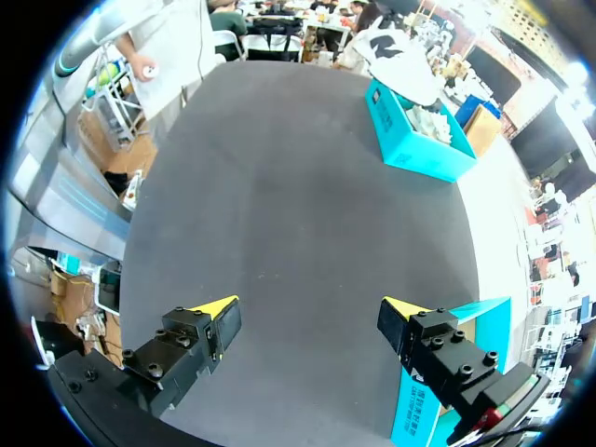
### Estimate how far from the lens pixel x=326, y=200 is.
Approximately 427 mm.

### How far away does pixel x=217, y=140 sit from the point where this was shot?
Approximately 437 mm.

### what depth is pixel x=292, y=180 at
Approximately 429 mm.

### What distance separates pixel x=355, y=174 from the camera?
Approximately 467 mm.

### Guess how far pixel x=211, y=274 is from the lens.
Approximately 333 mm.

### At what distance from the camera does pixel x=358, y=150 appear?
Approximately 498 mm.

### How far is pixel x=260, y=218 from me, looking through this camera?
Approximately 387 mm.

